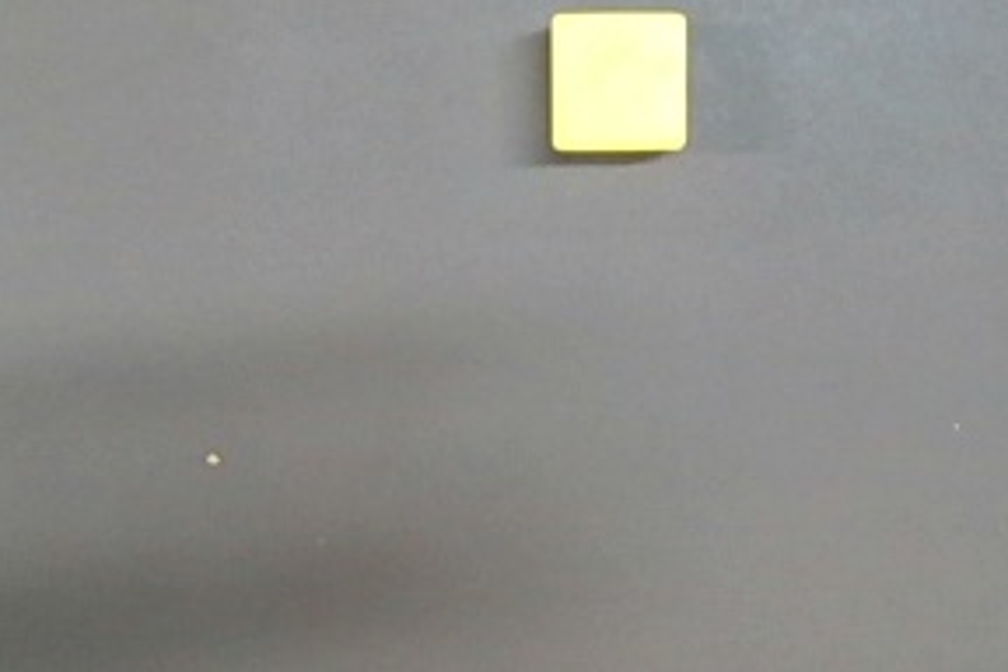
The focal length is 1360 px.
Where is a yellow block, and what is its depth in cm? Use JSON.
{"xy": [614, 61], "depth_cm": 50.1}
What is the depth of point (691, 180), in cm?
54.4
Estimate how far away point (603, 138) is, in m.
0.506
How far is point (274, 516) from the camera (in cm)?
57.3
